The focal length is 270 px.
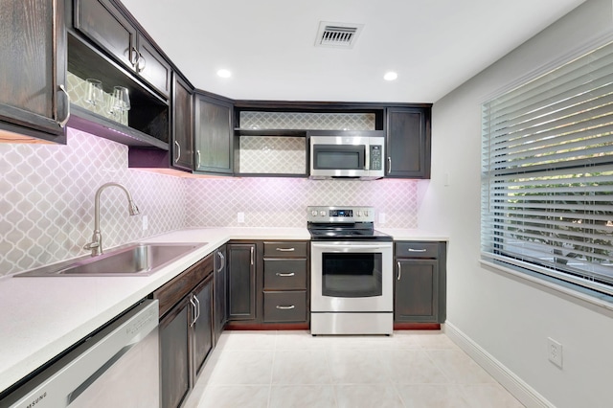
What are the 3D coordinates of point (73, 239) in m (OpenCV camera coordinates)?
(-1.32, 0.20, 1.50)

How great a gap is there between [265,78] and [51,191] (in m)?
1.64

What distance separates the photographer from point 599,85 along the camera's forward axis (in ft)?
4.24

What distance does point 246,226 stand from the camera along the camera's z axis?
3.06 m

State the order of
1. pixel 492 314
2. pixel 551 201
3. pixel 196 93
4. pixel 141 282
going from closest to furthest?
pixel 141 282 → pixel 551 201 → pixel 492 314 → pixel 196 93

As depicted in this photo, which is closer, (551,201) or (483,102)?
(551,201)

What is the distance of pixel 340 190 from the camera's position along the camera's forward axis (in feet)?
10.1

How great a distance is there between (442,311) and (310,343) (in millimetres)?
1306

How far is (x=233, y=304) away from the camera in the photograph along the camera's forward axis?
250 cm

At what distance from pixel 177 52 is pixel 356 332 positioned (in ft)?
8.93

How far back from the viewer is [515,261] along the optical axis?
5.80 ft

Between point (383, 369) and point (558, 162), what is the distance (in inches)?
70.1

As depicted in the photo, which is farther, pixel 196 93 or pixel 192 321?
pixel 196 93

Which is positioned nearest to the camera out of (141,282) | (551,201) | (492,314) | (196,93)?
(141,282)

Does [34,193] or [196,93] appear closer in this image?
[34,193]

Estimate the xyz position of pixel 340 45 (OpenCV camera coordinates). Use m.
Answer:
(0.22, -1.04, 1.74)

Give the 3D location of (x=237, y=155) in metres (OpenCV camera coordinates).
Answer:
(-0.76, -0.53, 2.92)

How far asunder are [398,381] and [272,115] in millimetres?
2749

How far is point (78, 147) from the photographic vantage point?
5.08 feet

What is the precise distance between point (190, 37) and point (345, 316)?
2.51m

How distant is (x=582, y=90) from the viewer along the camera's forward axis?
1.36 meters

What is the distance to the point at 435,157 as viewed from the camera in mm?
2750

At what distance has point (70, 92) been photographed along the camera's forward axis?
1438mm
